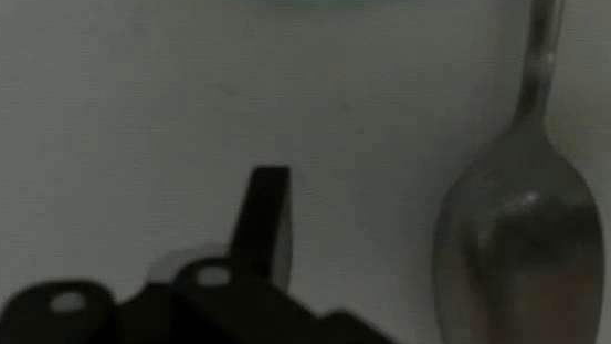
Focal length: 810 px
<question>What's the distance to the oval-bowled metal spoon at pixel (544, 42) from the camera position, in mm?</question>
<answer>Looks like 190 mm.</answer>
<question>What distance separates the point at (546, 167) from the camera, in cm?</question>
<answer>The depth is 19.2 cm.</answer>
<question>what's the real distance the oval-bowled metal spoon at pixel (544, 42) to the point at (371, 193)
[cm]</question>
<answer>My estimate is 5.5 cm.</answer>
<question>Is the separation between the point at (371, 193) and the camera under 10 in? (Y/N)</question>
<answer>Y</answer>
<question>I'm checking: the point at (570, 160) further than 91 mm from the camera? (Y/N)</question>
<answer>Y</answer>
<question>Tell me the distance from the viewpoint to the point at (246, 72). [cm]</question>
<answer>I'd say 18.8 cm.</answer>
